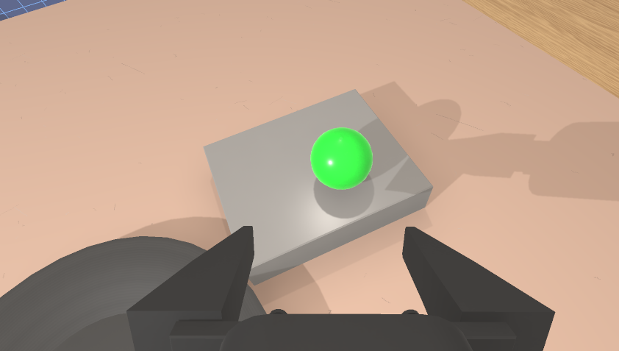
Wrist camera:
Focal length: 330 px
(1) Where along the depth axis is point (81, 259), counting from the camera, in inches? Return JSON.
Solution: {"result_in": 8.8}
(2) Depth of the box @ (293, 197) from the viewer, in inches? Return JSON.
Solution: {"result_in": 8.8}
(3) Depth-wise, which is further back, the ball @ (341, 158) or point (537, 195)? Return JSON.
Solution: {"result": "point (537, 195)"}
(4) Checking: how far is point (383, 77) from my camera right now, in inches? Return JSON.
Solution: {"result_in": 12.8}
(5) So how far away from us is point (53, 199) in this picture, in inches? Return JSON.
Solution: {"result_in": 11.0}
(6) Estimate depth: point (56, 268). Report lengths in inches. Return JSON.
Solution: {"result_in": 8.7}
